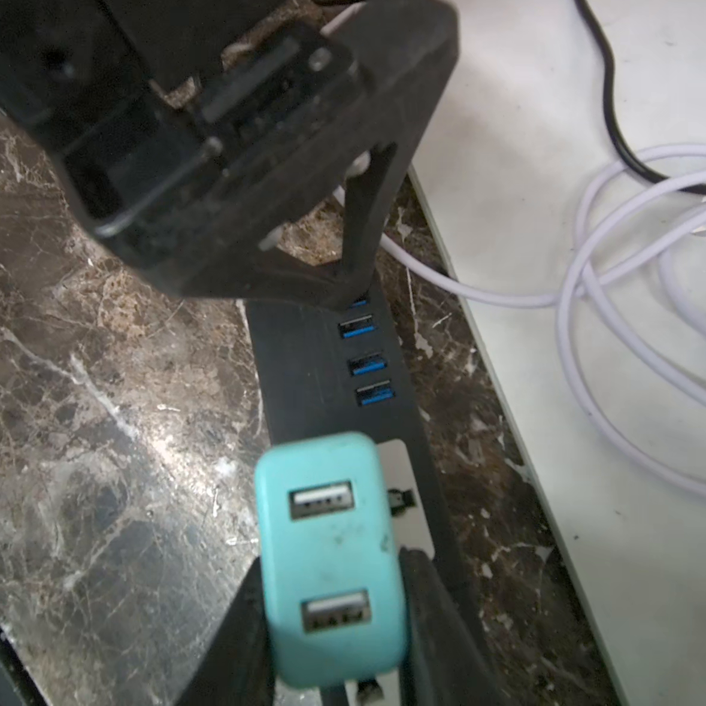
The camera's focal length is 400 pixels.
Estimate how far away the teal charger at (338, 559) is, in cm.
7.3
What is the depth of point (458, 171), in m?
0.16
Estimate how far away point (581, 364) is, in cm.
14.6
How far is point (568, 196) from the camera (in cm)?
15.8
